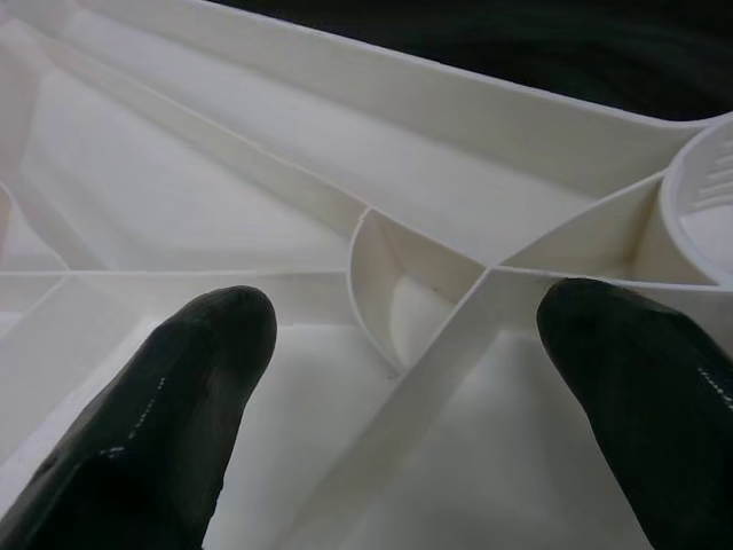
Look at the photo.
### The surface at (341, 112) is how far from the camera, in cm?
19 centimetres

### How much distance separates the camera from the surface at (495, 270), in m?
0.11 metres

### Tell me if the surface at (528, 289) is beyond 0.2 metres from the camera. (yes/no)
no

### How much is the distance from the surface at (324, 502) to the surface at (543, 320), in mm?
67 millimetres

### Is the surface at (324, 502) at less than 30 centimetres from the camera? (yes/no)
yes

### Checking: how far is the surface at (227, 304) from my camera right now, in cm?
9 centimetres

